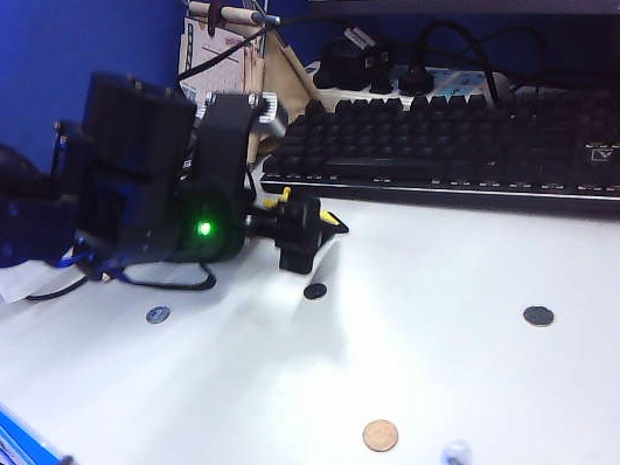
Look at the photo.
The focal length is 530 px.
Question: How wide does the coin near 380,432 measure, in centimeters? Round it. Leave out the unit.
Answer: 2

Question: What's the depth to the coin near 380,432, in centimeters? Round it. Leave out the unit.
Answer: 31

